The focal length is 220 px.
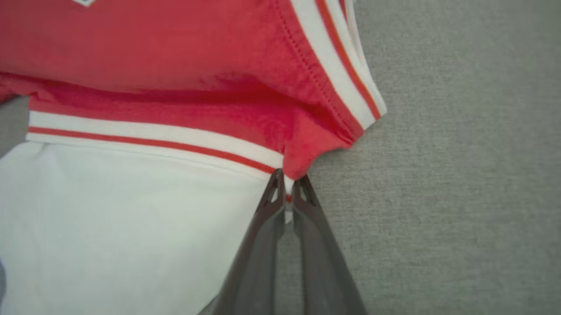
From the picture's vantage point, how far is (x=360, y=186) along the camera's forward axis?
0.11m

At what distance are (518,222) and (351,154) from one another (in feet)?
0.28

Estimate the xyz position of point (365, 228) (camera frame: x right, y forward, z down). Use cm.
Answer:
(3.9, 10.0, 3.3)

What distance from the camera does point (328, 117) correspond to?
10.5 centimetres

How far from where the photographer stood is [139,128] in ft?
0.38

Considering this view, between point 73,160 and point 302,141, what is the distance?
123 millimetres

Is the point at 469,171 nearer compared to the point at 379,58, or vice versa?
the point at 469,171

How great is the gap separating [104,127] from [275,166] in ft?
0.32

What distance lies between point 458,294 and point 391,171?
2.36 inches

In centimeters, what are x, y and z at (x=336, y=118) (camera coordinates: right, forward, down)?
(2.7, 10.3, -1.8)

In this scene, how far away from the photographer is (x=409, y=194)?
4.13 inches

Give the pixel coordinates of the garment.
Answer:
(175,57)

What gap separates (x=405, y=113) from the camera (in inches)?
4.77

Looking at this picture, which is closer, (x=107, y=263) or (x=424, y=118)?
(x=107, y=263)

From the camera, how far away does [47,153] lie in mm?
113

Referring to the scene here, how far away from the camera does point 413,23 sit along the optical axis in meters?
0.15

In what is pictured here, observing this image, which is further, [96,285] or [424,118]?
[424,118]

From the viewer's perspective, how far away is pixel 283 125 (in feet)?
0.37
